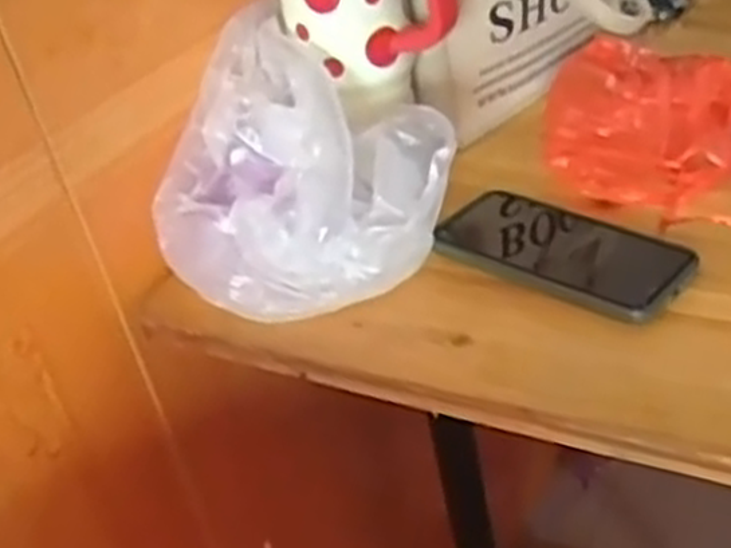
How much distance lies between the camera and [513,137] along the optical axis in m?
0.824

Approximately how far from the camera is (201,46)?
0.785 m

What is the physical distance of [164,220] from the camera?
2.286ft

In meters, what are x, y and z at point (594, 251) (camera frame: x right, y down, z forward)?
(0.197, -0.019, 0.881)

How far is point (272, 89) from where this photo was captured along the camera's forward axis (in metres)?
0.718

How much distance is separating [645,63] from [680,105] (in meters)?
0.049

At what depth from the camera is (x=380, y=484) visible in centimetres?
115.7

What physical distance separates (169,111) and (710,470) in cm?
44.1

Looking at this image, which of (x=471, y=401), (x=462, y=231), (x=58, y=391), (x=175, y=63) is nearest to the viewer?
(x=471, y=401)

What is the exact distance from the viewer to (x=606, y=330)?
0.597 meters

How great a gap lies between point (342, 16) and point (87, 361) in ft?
0.901

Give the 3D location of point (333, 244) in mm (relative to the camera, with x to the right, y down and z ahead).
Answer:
(-18, -18, 620)

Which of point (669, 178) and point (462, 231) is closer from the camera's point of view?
point (669, 178)

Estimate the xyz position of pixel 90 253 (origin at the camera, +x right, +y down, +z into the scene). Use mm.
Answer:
(-166, -13, 682)

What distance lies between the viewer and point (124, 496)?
754mm

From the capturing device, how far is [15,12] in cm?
61.9

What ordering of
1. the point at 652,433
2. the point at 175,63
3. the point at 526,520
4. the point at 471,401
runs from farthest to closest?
the point at 526,520, the point at 175,63, the point at 471,401, the point at 652,433

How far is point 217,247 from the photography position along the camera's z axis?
68.4 cm

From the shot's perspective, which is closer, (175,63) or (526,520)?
(175,63)

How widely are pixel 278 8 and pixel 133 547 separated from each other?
39.2 centimetres

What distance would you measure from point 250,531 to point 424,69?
1.318ft

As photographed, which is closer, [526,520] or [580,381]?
[580,381]

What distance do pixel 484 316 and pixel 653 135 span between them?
0.698ft
